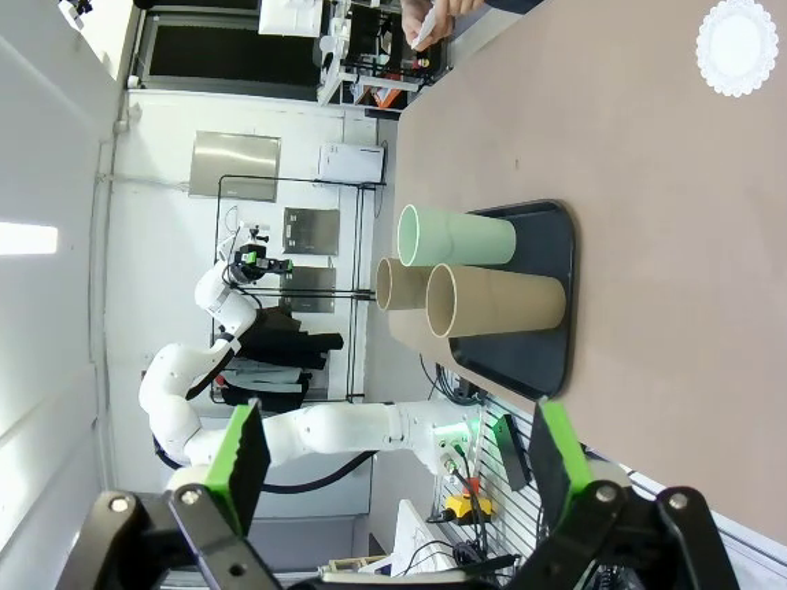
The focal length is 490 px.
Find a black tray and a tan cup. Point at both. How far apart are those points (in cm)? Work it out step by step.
Black tray: at (528, 362), depth ≈ 64.9 cm
Tan cup: at (470, 301), depth ≈ 52.9 cm
Difference in the image plane ≈ 14.3 cm
Depth difference = 64.9 - 52.9 = 12.0 cm
Straight-line distance = sqrt(difference in the image plane^2 + depth difference^2) = sqrt(14.3^2 + 12.0^2) = 18.7 cm
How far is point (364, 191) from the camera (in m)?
4.722
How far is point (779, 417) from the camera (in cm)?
27.8
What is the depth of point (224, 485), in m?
0.101
